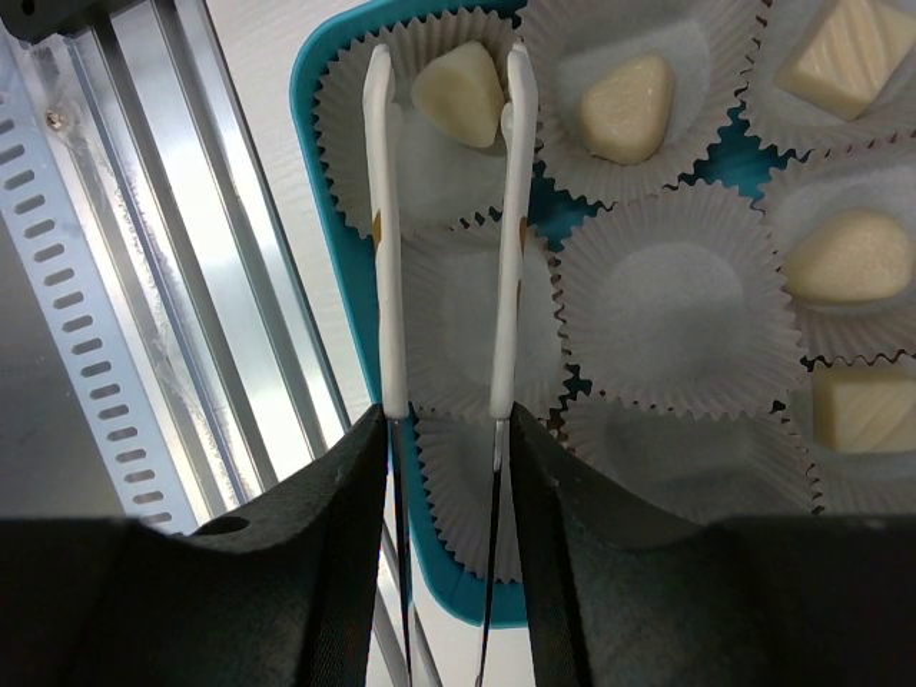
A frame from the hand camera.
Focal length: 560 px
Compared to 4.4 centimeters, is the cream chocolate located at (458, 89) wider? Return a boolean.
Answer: false
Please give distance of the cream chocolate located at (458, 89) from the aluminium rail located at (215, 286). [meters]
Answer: They're about 0.13 meters apart.
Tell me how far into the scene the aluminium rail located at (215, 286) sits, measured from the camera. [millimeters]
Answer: 235 millimeters.
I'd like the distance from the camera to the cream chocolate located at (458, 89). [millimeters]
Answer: Maybe 169 millimeters.
